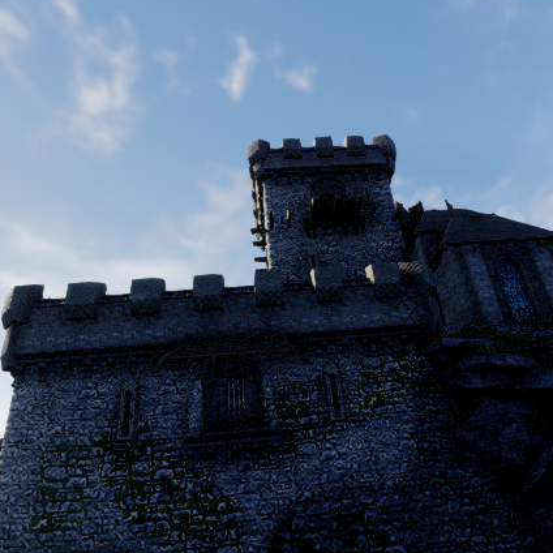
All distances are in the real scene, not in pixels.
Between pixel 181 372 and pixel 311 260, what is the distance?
502 inches

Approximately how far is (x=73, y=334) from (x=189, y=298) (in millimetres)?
5569

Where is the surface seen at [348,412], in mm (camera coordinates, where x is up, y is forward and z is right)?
(-6215, 18418, 3308)

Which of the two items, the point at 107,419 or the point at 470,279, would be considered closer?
the point at 107,419

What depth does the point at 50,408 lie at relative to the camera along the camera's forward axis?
18.8 meters

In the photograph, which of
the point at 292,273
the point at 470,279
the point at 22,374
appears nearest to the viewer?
the point at 22,374

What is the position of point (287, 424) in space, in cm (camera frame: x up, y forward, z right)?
(-663, 1822, 52)

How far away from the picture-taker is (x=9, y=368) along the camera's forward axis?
19.6 metres

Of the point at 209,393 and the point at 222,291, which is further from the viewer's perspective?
the point at 222,291

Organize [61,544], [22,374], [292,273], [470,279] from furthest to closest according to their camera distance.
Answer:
[292,273]
[470,279]
[22,374]
[61,544]

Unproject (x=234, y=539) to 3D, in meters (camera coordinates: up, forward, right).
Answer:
(-10.45, 16.02, -1.67)

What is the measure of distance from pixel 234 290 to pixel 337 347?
594 centimetres

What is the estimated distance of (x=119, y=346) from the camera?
19.8 m

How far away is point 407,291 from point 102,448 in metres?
16.0

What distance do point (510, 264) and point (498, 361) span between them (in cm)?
732

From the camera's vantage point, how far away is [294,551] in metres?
15.6

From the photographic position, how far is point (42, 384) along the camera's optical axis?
63.6 feet

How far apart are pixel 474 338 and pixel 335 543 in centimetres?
1065

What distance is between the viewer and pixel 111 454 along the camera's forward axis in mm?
17774

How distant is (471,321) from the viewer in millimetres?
20543

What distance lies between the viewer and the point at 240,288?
2134 cm

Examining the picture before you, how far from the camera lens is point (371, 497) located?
16355 mm

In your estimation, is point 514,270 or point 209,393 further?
point 514,270
